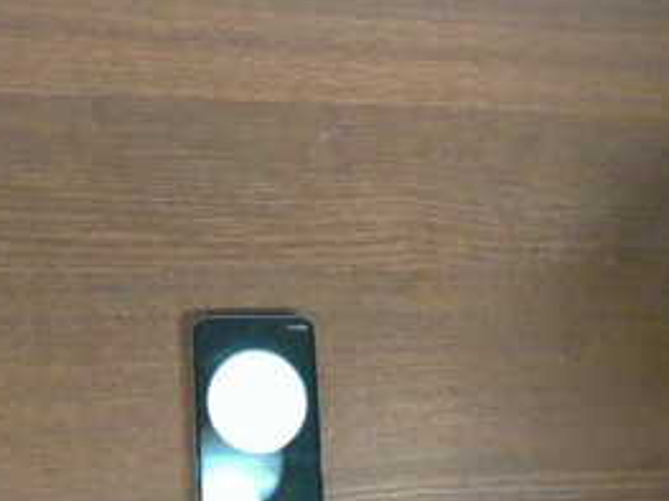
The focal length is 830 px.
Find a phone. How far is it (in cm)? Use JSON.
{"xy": [258, 425], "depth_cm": 46.0}
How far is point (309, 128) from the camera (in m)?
0.51
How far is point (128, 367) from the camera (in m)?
0.46
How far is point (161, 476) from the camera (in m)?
0.45
